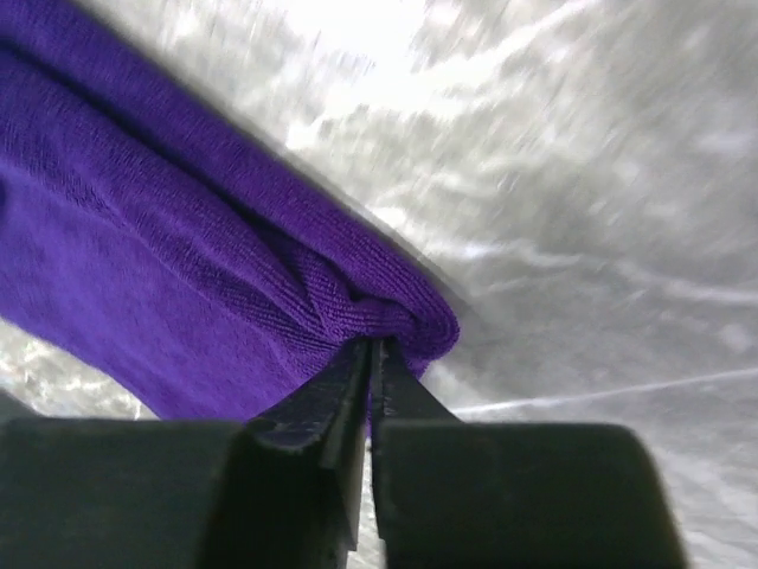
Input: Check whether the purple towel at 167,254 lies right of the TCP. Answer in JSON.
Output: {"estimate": false}
